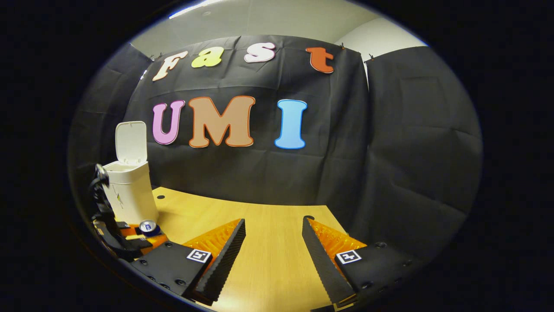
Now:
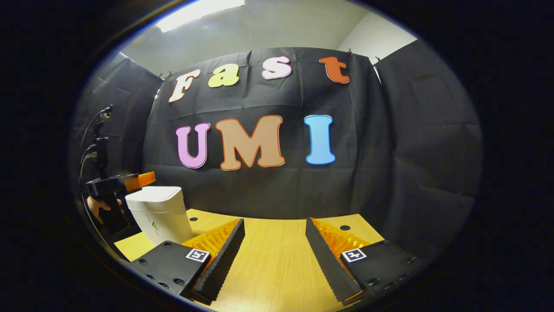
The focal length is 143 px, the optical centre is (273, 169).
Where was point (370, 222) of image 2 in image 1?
[336, 215]
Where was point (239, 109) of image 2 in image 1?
[214, 89]
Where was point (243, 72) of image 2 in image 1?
[227, 55]
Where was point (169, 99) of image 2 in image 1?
[153, 78]
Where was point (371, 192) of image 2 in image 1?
[340, 183]
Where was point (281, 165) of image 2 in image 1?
[249, 146]
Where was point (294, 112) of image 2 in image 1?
[268, 94]
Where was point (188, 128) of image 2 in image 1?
[164, 105]
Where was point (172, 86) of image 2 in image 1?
[158, 66]
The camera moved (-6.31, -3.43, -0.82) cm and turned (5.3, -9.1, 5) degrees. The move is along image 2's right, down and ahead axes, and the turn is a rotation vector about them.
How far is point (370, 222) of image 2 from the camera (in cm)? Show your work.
In image 1: (336, 215)
Lens distortion: too large to triangulate
Estimated depth ≈ 68.4 cm
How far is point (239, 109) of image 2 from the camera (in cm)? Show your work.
In image 1: (214, 89)
Lens distortion: too large to triangulate
Estimated depth ≈ 70.9 cm
